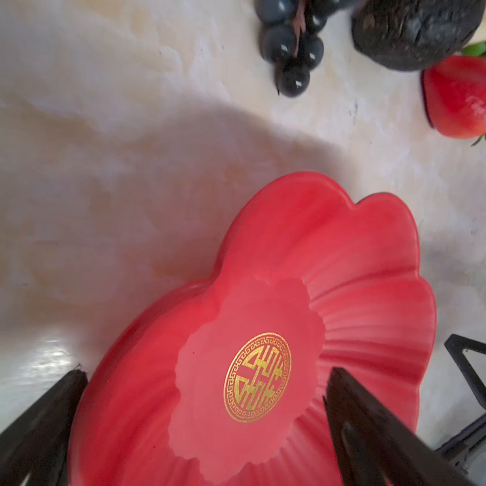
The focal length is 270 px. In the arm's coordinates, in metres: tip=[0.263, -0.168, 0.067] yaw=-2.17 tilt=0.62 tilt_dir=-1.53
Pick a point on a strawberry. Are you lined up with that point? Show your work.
Strawberry: pixel (467, 96)
Spot straight below the gripper: (149, 322)
Gap right in the image ≈ 0.266 m
Gap up in the image ≈ 0.141 m
Image right, in the arm's axes = (cos(yaw), sin(yaw)) = (cos(-2.17), sin(-2.17)) = (-0.564, -0.826)
Image up, in the arm's axes = (-sin(yaw), cos(yaw)) = (0.826, -0.564)
Move = gap right × image right + gap up × image up = 0.266 × (-0.564, -0.826) + 0.141 × (0.826, -0.564) = (-0.034, -0.299) m
Goal = tip + move = (0.263, -0.168) + (-0.034, -0.299) = (0.229, -0.467) m
Distance to move = √((-0.034)² + (-0.299)²) = 0.301 m
Lined up (within 0.02 m)? 0.301 ≥ 0.02, so no
